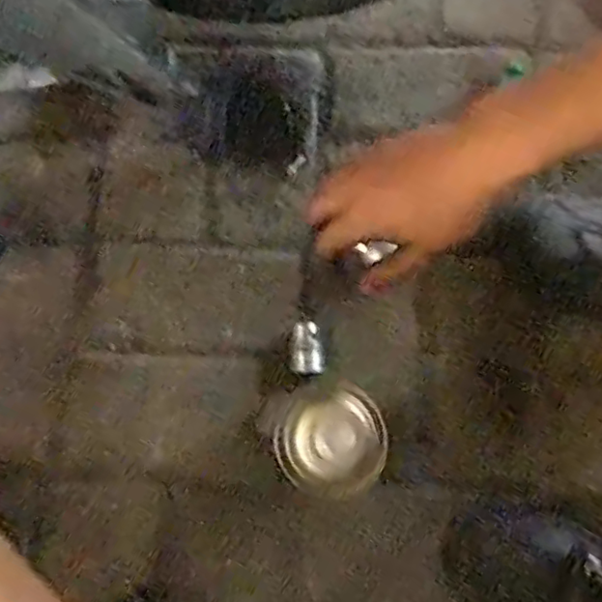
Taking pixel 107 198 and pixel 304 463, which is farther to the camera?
pixel 107 198

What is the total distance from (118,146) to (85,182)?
48mm

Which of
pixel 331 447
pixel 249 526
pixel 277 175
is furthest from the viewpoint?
pixel 277 175

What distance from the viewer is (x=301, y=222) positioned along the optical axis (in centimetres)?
57.5

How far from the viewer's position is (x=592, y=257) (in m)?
0.513

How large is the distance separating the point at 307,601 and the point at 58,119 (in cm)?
49.3

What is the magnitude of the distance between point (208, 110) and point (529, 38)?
0.343 metres

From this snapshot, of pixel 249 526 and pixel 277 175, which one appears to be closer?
pixel 249 526

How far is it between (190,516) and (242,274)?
8.58 inches

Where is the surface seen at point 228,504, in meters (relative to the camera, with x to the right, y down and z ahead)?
(-0.064, 0.177, 0.529)

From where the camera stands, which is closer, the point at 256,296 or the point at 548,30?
the point at 256,296

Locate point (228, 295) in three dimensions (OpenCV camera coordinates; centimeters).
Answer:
(-6.9, -0.6, 56.3)

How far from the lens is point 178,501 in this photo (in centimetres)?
52.5

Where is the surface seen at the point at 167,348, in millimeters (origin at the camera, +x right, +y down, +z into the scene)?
(-124, 44, 552)

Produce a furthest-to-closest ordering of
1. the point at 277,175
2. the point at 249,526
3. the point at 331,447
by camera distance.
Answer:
the point at 277,175
the point at 249,526
the point at 331,447

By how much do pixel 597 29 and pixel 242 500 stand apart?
59.1 cm

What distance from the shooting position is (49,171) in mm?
572

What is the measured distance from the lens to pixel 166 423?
1.779 feet

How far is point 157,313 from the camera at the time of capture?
21.93 inches

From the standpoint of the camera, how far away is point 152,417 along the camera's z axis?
0.541 m

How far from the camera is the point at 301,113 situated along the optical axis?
597 mm

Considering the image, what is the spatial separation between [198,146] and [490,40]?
326 mm

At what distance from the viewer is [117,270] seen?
56.2cm
